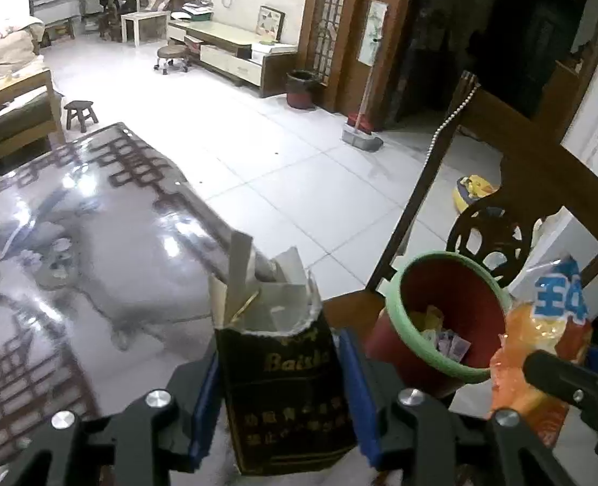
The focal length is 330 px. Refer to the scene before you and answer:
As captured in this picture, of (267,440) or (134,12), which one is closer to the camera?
(267,440)

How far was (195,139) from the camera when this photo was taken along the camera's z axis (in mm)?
1926

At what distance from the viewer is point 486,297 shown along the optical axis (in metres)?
0.55

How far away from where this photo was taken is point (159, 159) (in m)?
0.50

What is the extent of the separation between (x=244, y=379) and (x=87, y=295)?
1.019ft

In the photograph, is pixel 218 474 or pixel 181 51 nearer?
pixel 218 474

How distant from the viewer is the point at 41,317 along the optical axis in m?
0.28

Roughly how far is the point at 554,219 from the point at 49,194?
6.157 feet

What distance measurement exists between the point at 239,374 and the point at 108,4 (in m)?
5.63

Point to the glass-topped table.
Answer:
[20,291]

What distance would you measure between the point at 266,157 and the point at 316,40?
1.19 metres

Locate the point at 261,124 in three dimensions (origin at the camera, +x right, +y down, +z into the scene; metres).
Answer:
(-0.249, -0.812, 2.163)

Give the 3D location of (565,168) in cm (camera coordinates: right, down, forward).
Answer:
(44.7, -12.7, 41.2)

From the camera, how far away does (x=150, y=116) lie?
81.82 inches

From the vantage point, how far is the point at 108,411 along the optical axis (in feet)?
0.78

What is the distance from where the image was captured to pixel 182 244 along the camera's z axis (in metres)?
0.38

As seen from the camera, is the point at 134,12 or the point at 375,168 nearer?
the point at 375,168

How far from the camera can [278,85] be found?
8.257ft

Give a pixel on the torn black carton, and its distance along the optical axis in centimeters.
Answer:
(284,393), 9.5 centimeters
